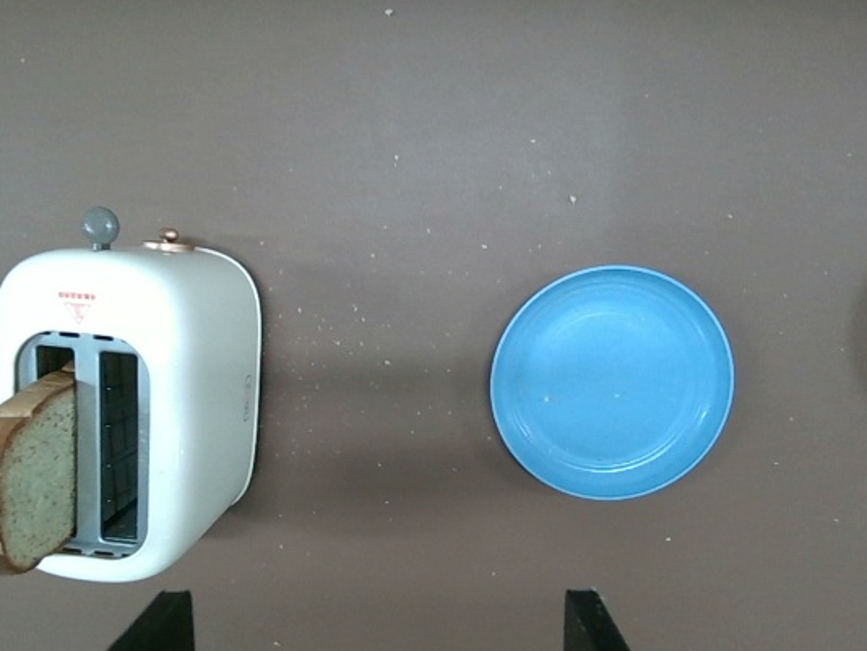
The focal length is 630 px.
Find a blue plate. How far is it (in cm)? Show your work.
Pixel: (612, 370)
Endpoints: (491, 383), (733, 383)
Size in the image = 733 - 491 = 242 px
True size: about 20.0 cm
Distance = focal length * true size / size in the image = 630 * 20.0 / 242 = 52.1 cm
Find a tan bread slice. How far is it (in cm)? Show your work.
Pixel: (20, 452)
Endpoints: (17, 395), (17, 573)
Size in the image = 573 - 395 = 178 px
True size: about 10.3 cm
Distance = focal length * true size / size in the image = 630 * 10.3 / 178 = 36.5 cm
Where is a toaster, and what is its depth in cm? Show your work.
Pixel: (153, 322)
Endpoints: (126, 249), (126, 580)
Size in the image = 580 - 249 = 331 px
True size: about 21.8 cm
Distance = focal length * true size / size in the image = 630 * 21.8 / 331 = 41.5 cm
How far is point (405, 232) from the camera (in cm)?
52.8
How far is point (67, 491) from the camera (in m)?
0.407
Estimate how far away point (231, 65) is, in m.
0.511
